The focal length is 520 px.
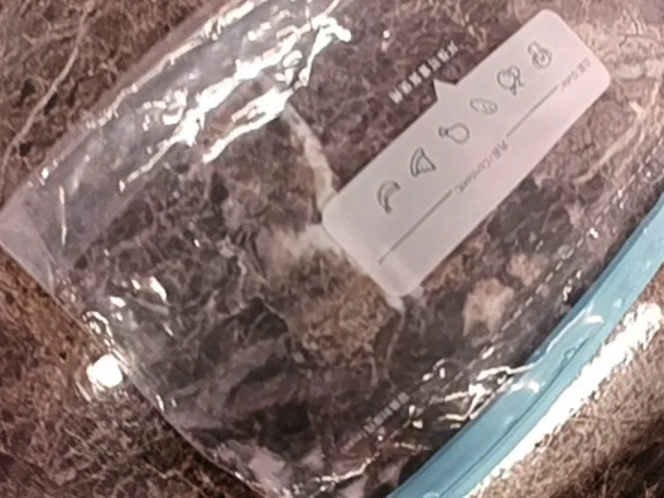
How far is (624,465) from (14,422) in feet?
0.56

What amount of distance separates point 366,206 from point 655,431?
0.11m

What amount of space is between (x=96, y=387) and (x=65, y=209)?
0.141 feet

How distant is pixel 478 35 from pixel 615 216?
61 mm

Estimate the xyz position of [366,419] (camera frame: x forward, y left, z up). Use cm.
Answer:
(11.8, -0.8, -4.0)

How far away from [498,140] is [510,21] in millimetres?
35

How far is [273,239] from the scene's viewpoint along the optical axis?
11.6cm

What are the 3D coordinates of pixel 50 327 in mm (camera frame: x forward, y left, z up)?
(111, 68, -18)

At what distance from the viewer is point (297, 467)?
0.381 feet

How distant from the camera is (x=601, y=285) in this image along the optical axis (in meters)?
0.12

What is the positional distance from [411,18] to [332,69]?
0.082 ft

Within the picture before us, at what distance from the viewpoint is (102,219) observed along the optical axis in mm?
112

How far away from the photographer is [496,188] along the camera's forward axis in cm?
11.9

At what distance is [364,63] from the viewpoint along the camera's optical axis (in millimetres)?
119

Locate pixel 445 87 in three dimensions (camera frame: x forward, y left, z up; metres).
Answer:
(0.119, -0.027, 0.040)

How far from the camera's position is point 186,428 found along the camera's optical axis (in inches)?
4.48

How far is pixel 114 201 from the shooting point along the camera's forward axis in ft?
0.37

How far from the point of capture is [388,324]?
0.389ft
